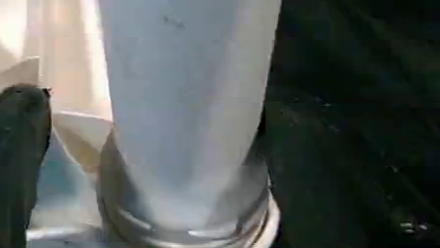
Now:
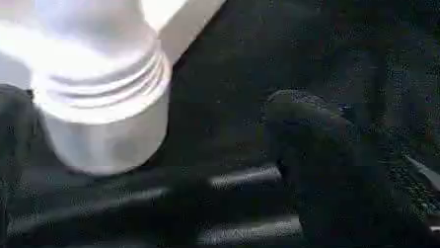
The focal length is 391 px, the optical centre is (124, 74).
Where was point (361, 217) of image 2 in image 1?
on the gripper
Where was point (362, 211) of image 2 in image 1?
on the gripper
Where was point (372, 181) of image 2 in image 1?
on the gripper
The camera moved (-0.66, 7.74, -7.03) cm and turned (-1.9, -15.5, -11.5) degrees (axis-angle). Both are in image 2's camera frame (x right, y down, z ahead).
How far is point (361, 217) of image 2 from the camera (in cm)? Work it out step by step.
Match in image 1: it moves with the camera, so can't triangulate
Depth by eye ≈ 7.4 cm
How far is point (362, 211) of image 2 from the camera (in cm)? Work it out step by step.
Match in image 1: it moves with the camera, so can't triangulate
Depth by eye ≈ 7.4 cm
